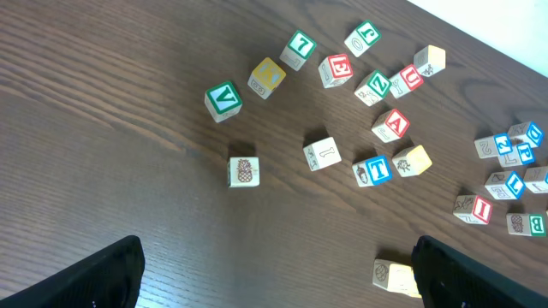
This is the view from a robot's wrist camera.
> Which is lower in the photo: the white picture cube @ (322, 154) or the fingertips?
the fingertips
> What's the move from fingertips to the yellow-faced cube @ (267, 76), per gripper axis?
9 mm left, then 12 mm up, then 253 mm forward
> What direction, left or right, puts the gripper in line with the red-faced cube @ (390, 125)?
right
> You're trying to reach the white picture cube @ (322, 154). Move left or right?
right
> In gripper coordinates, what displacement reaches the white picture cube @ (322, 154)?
53 mm right, then 68 mm down, then 215 mm forward
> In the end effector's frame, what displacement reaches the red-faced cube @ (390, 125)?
146 mm right, then 50 mm down, then 262 mm forward
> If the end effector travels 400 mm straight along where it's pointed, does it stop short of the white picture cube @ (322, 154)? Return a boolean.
false
